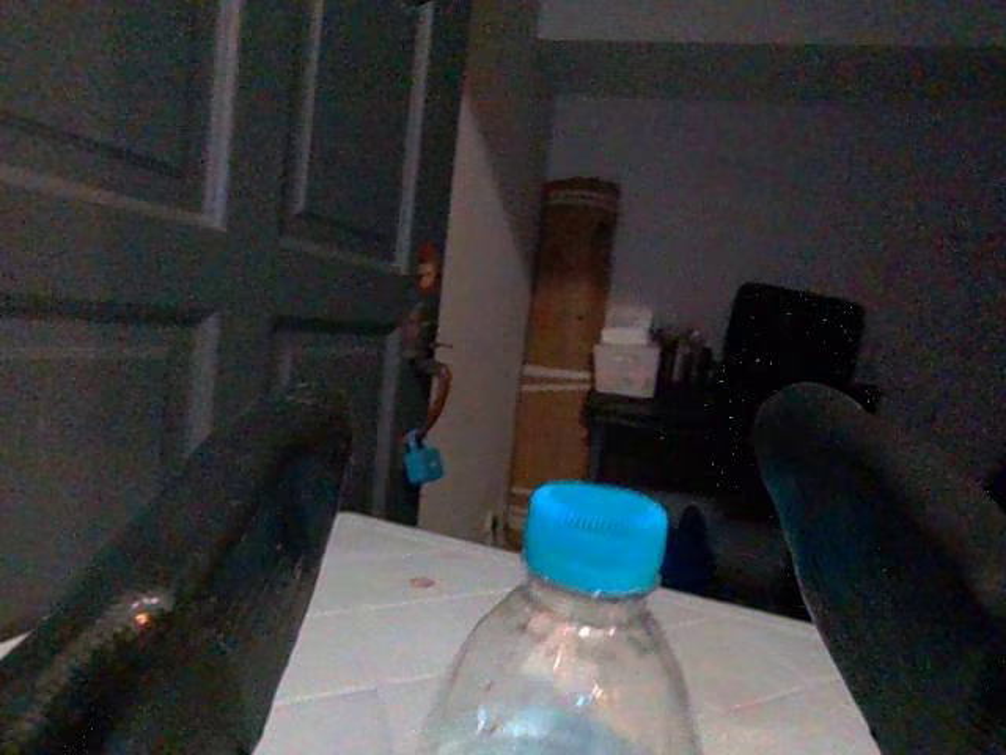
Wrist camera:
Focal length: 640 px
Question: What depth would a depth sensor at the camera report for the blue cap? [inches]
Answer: 4.8

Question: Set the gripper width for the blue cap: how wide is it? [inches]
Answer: 1.1

